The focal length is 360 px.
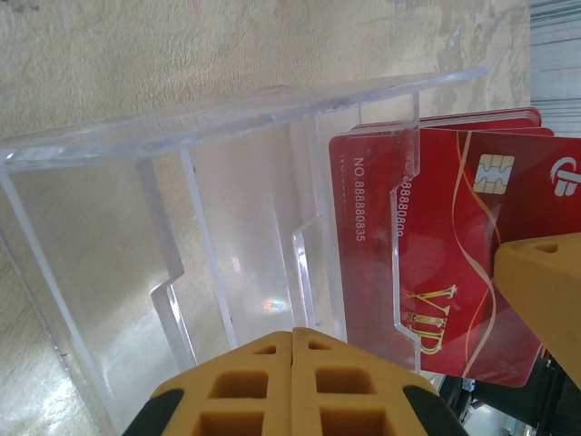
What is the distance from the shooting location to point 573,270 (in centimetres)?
7.9

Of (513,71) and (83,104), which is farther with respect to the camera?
(513,71)

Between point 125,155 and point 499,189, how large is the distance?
0.336 feet

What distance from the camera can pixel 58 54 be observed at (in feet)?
0.27

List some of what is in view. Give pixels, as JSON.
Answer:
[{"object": "clear case", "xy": [182, 228]}]

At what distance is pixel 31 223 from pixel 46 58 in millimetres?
38

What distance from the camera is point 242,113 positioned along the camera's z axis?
0.12 metres

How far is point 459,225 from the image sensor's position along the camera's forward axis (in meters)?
0.10

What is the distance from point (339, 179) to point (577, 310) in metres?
0.07

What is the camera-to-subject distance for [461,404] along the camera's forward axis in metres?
0.34

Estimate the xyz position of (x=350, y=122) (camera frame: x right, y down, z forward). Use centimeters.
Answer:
(2.9, -4.3, 16.1)

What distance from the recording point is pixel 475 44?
0.25 metres

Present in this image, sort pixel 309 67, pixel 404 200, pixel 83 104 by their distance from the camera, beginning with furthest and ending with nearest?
pixel 309 67 → pixel 404 200 → pixel 83 104

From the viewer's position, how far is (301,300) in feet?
0.52

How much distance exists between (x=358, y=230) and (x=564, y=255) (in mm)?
54

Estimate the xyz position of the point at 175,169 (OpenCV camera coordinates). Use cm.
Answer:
(-3.4, -1.4, 10.7)

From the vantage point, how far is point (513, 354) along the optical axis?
110mm

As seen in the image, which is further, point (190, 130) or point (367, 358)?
point (190, 130)
